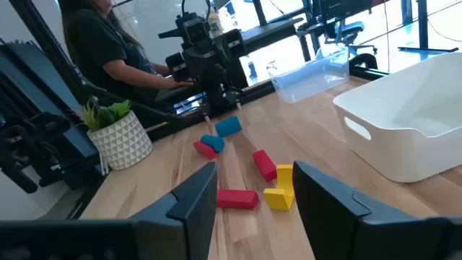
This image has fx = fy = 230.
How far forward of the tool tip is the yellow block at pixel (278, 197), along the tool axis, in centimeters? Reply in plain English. Along the gripper's pointing direction, the yellow block at pixel (278, 197) lies ahead of the fingertips by 15.8 centimeters.
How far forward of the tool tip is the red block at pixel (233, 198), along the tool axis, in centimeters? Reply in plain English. Along the gripper's pointing direction, the red block at pixel (233, 198) lies ahead of the fingertips by 19.3 centimeters.
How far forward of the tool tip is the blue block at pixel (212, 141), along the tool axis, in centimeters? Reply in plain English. Along the gripper's pointing direction, the blue block at pixel (212, 141) lies ahead of the fingertips by 38.9 centimeters.
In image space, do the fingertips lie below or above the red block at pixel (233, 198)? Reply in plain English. The fingertips appear above the red block at pixel (233, 198) in the photo.
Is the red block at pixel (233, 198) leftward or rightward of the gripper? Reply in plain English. To center on the red block at pixel (233, 198), the arm must translate left.
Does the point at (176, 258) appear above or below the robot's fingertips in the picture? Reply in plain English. In the picture, the point at (176, 258) is below the robot's fingertips.
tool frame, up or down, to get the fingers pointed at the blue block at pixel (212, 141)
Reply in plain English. To aim directly at the blue block at pixel (212, 141), the end effector must shift, in its own frame, down.
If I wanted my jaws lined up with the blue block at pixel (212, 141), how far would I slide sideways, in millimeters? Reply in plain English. Compared with the fingertips, the blue block at pixel (212, 141) sits off to the side by 62 millimeters left.
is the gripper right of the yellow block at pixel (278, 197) no
